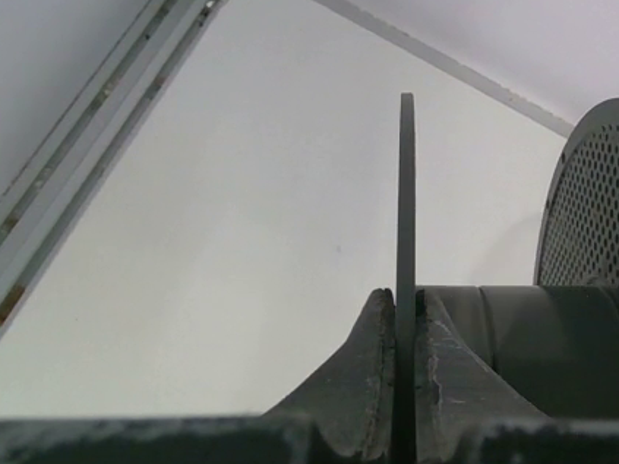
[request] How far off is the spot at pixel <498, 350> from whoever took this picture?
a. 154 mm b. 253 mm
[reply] a. 154 mm
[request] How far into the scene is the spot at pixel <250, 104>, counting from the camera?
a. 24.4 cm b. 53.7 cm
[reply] b. 53.7 cm
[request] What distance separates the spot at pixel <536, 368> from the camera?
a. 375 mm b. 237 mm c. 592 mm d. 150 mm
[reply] d. 150 mm
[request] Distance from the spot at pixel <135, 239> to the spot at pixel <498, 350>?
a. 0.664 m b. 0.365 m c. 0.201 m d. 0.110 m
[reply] b. 0.365 m
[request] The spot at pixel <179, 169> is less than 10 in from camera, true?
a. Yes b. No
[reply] b. No
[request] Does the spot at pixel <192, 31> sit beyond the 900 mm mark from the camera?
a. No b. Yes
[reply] a. No
